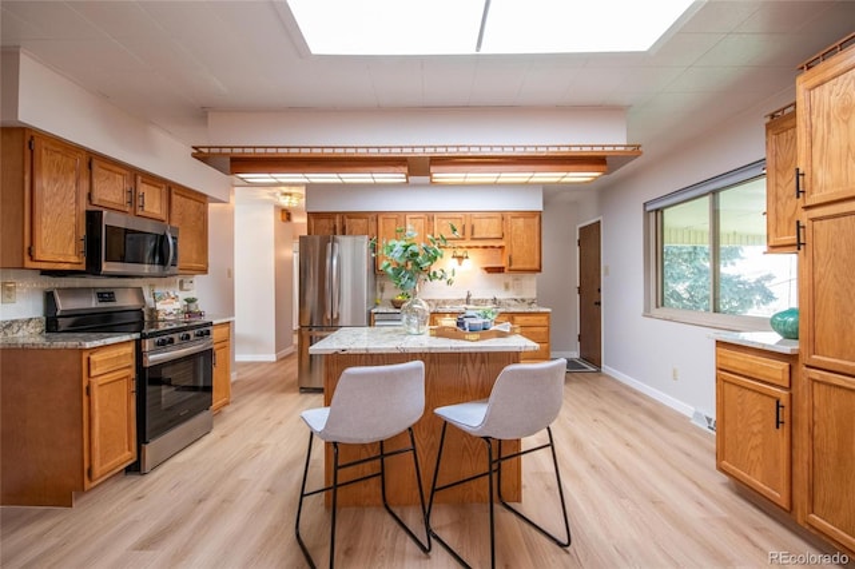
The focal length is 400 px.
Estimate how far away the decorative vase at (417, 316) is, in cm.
236.9
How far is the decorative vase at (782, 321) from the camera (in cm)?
212.5
